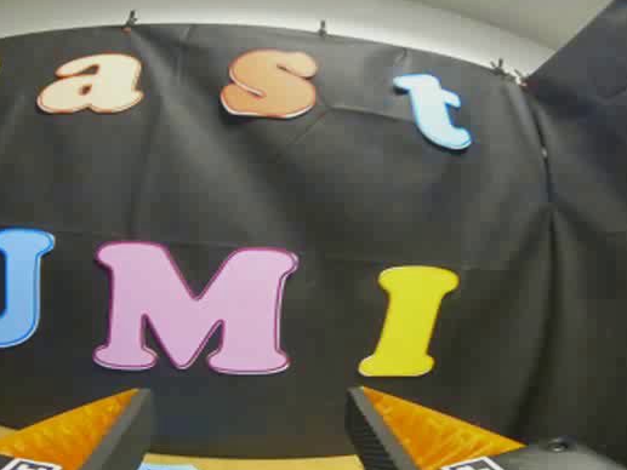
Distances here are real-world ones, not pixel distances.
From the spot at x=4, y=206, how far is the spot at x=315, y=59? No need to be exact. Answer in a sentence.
They're about 30 inches apart.
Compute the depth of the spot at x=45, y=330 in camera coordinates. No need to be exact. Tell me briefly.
Somewhere near 22 inches.
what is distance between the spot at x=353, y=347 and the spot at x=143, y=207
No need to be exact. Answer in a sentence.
I get 20 inches.
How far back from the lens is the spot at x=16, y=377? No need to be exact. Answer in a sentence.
I'd say 21 inches.
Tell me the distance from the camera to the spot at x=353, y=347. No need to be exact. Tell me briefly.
Roughly 28 inches.
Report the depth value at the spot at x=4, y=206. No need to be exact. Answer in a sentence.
It's roughly 22 inches from the lens.
